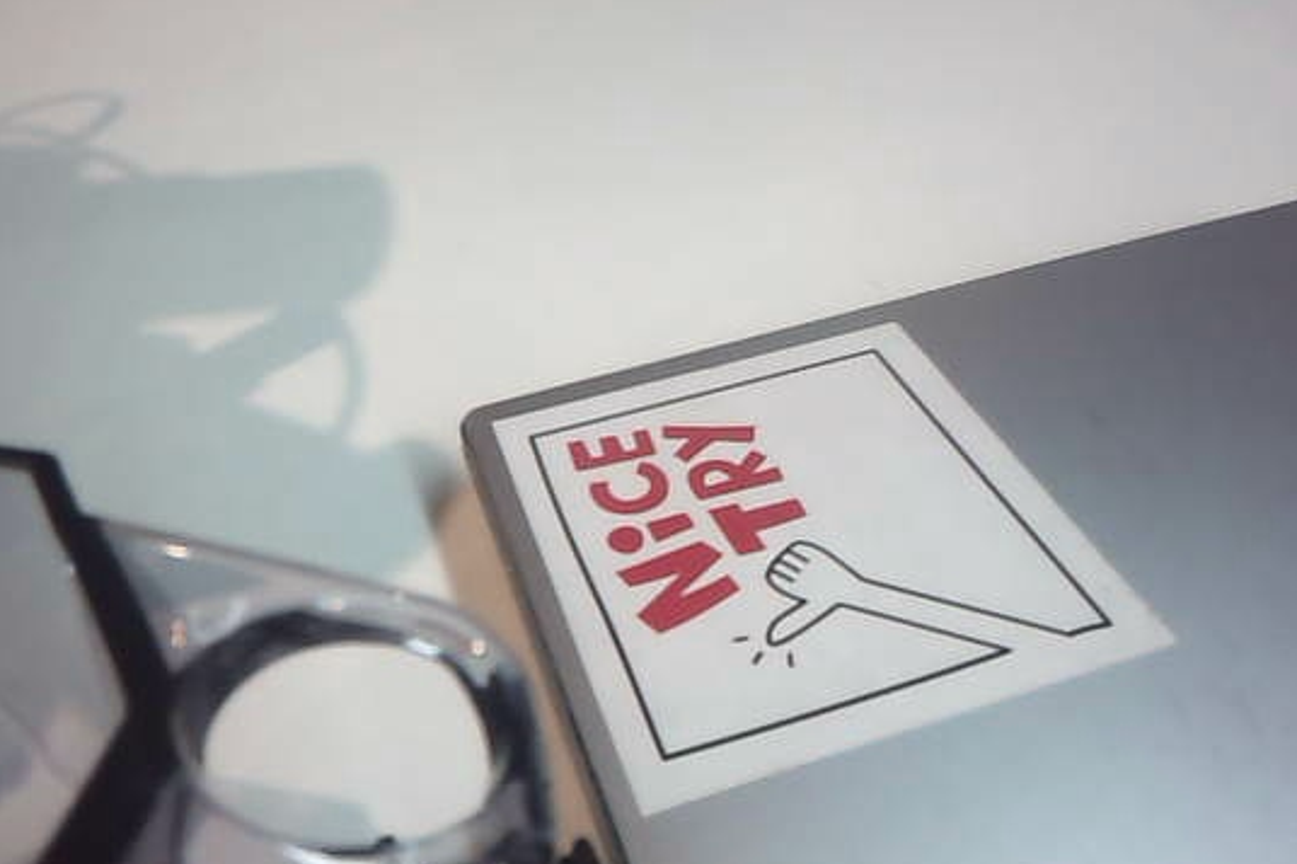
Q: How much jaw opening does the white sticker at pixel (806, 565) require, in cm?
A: 9.0 cm, roughly.
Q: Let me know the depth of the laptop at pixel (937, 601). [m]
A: Approximately 0.184 m.
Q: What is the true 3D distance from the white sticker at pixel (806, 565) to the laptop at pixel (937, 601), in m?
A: roughly 0.022 m
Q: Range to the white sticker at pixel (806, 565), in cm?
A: The white sticker at pixel (806, 565) sits about 19.1 cm away.
